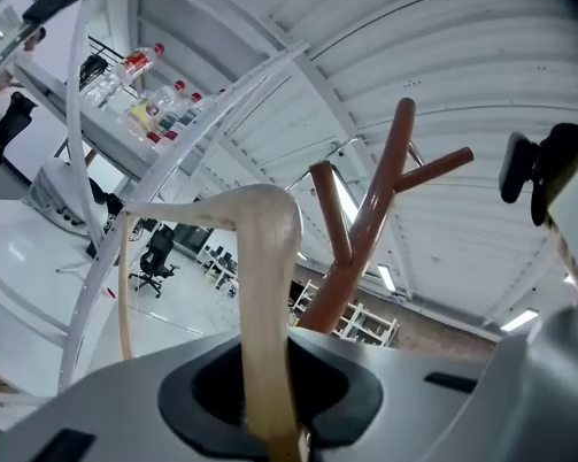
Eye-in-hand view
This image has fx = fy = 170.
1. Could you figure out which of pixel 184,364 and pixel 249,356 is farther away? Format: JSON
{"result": "pixel 249,356"}
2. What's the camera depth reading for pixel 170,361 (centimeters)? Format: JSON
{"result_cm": 5.1}
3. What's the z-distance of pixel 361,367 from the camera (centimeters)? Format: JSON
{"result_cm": 5.6}
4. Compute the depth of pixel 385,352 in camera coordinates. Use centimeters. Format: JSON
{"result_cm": 6.5}
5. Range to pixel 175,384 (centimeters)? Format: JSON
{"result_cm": 3.9}
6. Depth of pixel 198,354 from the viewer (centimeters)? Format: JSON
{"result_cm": 6.0}
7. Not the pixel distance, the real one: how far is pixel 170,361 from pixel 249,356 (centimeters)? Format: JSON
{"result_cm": 4.0}
